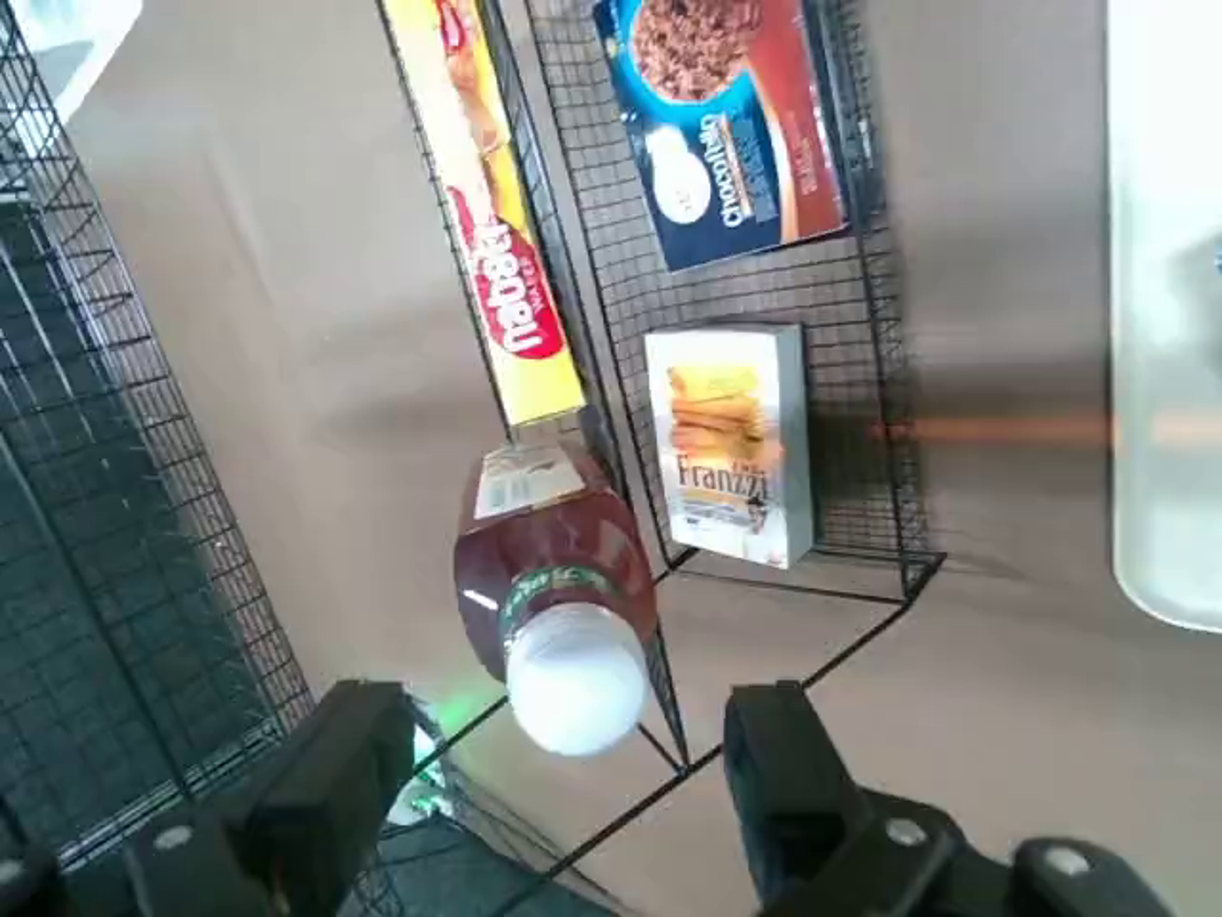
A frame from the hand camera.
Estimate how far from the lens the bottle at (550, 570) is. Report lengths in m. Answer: 0.253
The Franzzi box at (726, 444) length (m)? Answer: 0.161
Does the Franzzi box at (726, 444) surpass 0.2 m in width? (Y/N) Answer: N
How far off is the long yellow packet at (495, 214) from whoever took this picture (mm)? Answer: 310
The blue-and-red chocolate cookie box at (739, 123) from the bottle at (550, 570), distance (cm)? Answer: 26.7
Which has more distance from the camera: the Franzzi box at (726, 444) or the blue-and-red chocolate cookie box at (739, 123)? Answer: Franzzi box
